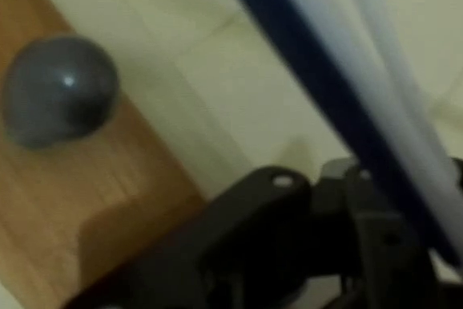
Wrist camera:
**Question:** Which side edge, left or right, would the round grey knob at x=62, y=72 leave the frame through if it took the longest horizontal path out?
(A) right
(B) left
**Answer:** A

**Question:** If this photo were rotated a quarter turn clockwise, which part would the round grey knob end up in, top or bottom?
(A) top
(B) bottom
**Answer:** A

